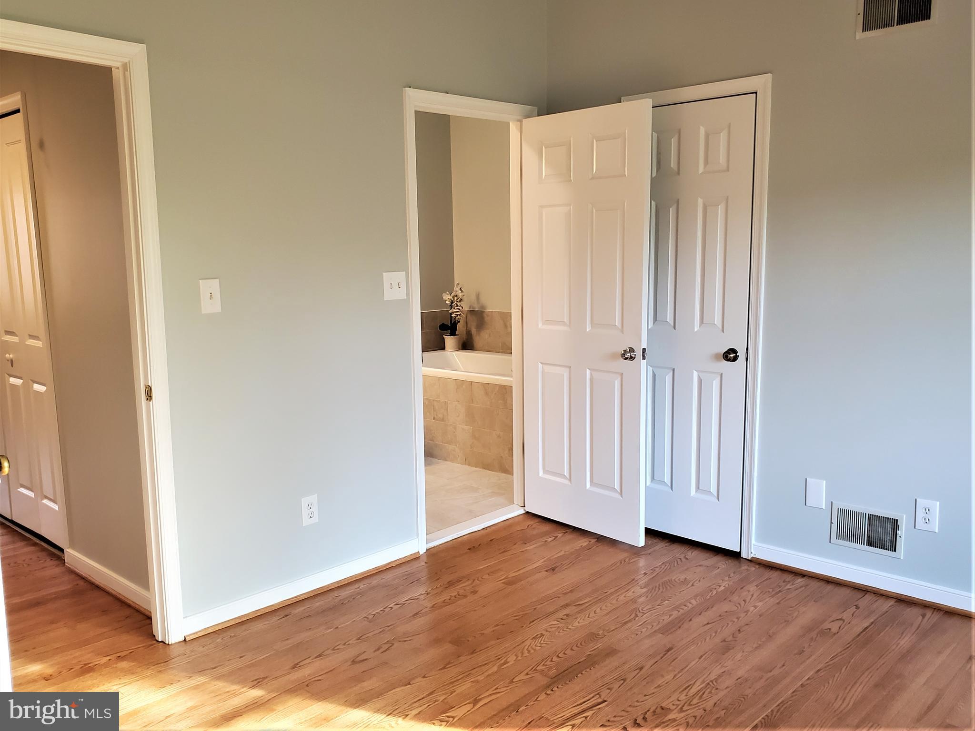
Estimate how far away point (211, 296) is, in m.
2.633
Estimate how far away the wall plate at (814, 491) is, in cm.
307.1
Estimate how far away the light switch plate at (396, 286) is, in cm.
319.2
